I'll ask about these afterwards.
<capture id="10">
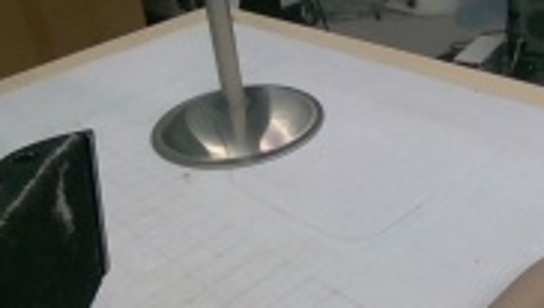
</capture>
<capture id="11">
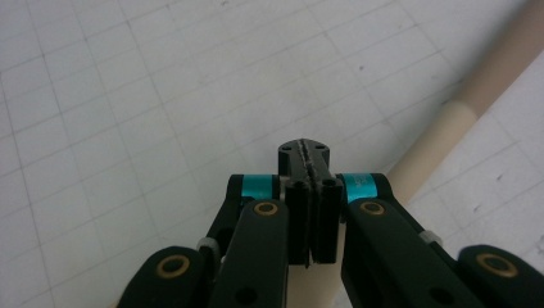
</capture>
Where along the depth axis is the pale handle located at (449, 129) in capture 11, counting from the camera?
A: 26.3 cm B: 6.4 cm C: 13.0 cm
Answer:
C
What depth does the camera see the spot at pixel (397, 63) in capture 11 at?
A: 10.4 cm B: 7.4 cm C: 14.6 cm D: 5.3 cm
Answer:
C
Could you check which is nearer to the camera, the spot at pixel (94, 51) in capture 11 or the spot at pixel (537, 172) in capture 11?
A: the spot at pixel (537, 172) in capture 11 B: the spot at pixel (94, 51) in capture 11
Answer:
A
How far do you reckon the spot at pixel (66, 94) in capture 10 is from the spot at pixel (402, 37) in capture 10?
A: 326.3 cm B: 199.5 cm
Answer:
B
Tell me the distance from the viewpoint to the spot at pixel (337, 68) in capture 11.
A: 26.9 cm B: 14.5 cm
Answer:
B
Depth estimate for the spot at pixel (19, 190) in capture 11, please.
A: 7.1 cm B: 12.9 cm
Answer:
B
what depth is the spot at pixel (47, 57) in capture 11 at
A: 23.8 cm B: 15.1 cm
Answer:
B
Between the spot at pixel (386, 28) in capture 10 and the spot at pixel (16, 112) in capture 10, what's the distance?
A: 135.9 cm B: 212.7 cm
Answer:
B
